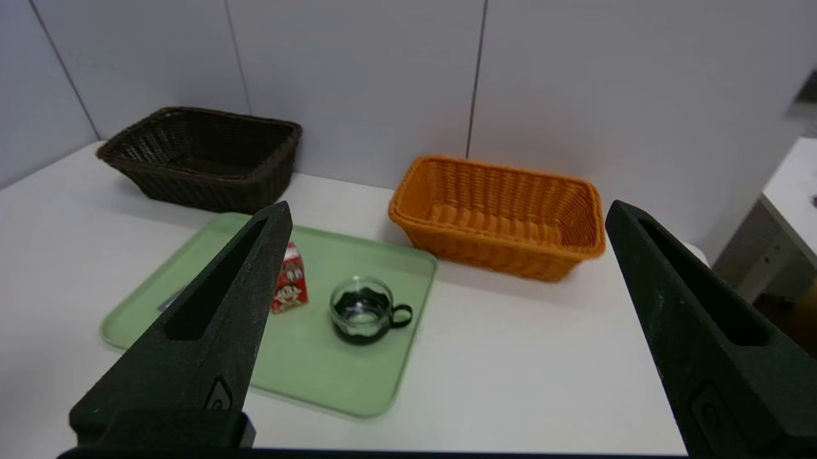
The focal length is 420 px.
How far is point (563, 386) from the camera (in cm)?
46.4
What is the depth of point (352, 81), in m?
0.661
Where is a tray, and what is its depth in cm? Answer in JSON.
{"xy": [339, 375], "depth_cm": 46.8}
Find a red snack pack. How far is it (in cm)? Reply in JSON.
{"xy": [290, 297], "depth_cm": 52.6}
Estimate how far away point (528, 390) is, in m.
0.459
